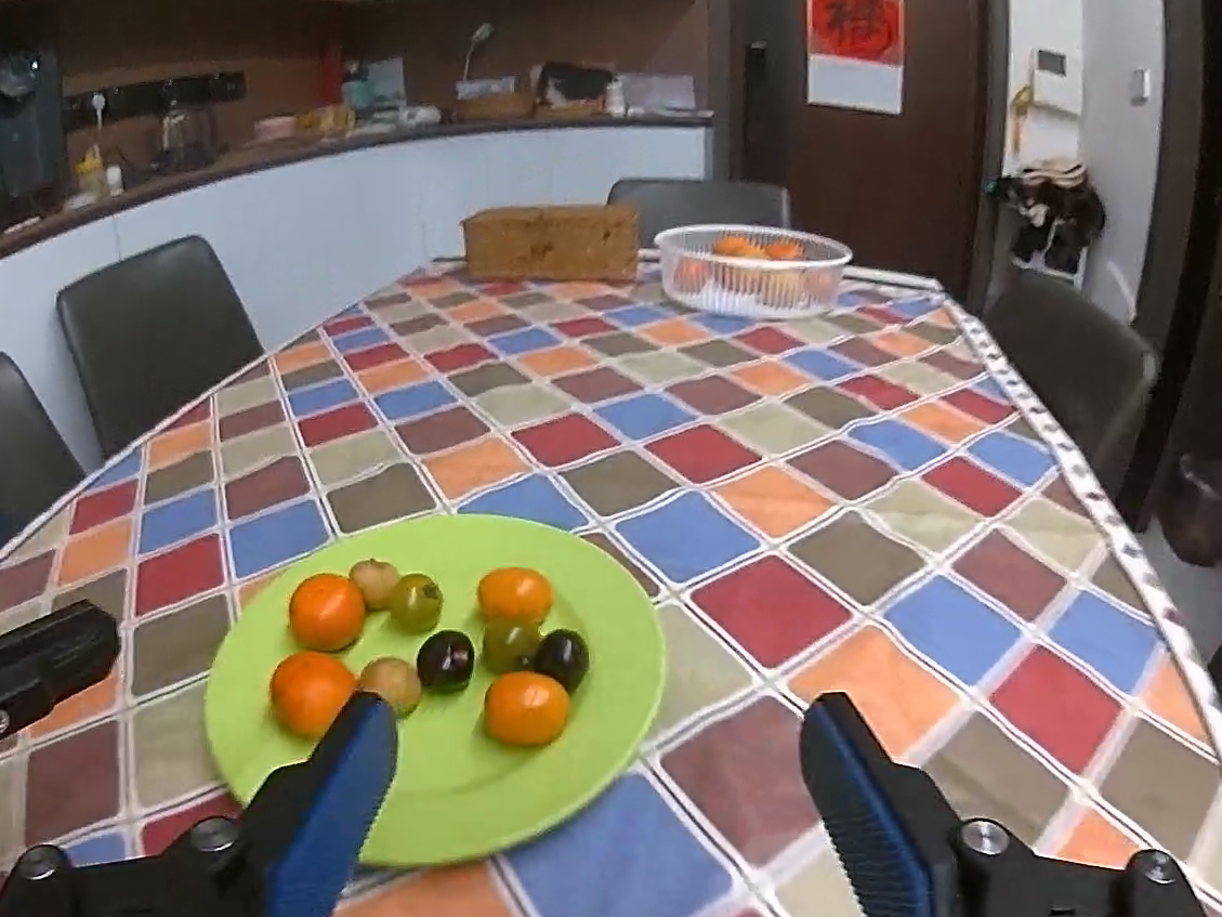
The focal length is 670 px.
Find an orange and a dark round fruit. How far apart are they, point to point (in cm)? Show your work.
Orange: at (525, 706), depth ~ 26.2 cm
Dark round fruit: at (447, 657), depth ~ 28.7 cm
Gap across the image ~ 4.0 cm
Depth gap = 28.7 - 26.2 = 2.5 cm
Distance = sqrt(gap across the image**2 + depth gap**2) = sqrt(4.0**2 + 2.5**2) = 4.7 cm
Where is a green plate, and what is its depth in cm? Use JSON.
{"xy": [465, 794], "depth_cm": 24.3}
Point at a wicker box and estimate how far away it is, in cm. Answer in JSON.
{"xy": [513, 241], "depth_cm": 91.1}
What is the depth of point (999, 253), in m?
1.794
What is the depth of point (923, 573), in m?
0.364
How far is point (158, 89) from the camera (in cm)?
117.2
